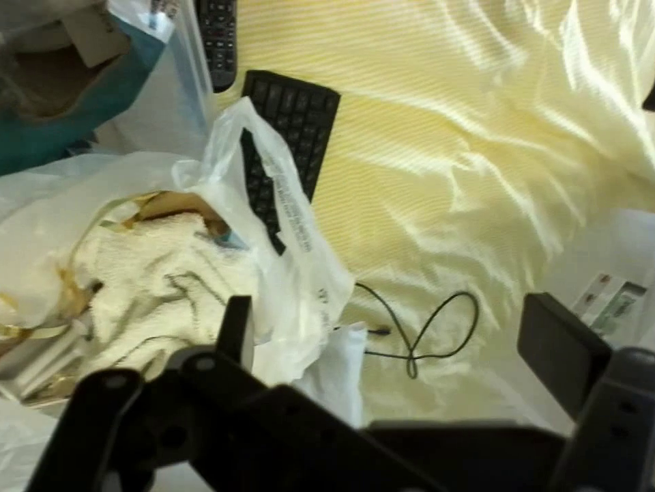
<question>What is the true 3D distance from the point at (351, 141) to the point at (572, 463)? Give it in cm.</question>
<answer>Approximately 64.3 centimeters.</answer>
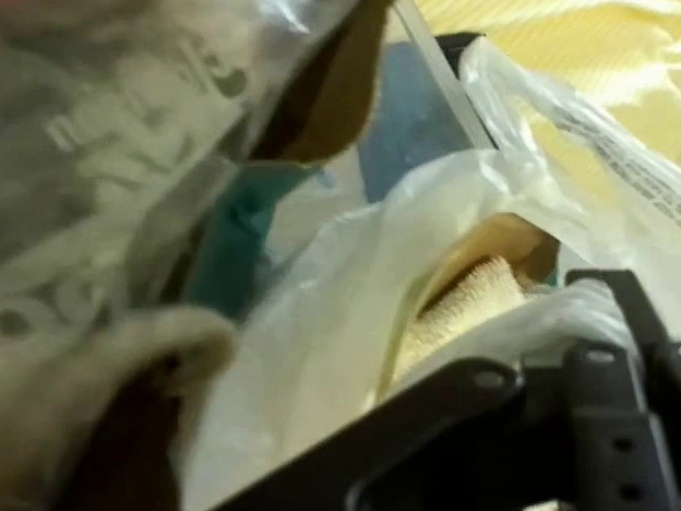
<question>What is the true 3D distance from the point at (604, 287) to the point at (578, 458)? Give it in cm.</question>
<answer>Approximately 6.5 centimeters.</answer>
